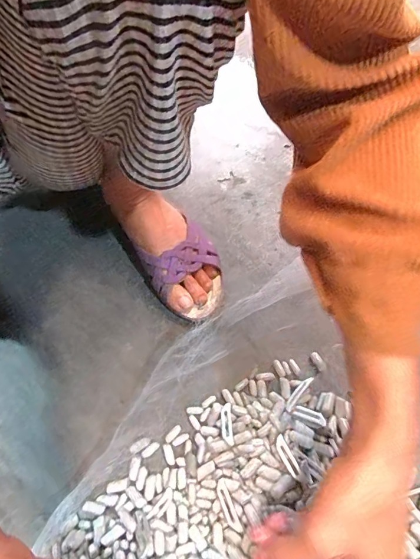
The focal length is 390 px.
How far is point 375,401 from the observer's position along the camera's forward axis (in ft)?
0.770

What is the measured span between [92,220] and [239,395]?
292mm

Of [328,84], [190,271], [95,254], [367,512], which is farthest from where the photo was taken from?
[95,254]

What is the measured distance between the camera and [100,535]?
0.335 m

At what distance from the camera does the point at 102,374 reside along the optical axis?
0.420 meters

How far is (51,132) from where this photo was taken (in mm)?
304

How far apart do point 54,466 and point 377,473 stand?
0.965 ft

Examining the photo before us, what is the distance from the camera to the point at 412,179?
232mm

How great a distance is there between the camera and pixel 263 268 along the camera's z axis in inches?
18.29

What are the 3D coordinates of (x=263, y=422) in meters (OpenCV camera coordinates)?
(0.049, 0.132, 0.373)

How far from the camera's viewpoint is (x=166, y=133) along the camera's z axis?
9.20 inches

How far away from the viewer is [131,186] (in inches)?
17.52

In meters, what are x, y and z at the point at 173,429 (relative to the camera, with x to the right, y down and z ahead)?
(-0.035, 0.143, 0.381)

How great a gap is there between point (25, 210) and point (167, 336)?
28.4 cm

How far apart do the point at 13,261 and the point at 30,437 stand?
0.220 metres

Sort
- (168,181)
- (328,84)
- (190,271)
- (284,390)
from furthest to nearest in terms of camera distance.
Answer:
(190,271)
(284,390)
(168,181)
(328,84)

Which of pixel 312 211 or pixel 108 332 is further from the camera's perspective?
pixel 108 332

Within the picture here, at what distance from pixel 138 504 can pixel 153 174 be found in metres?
0.281

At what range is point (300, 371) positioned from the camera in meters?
0.404

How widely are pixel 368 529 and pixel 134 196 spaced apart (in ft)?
1.195

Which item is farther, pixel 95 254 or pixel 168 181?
pixel 95 254

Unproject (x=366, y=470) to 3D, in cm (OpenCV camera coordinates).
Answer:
(8.9, 10.9, 23.2)

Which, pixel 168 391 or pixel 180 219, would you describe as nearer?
pixel 168 391
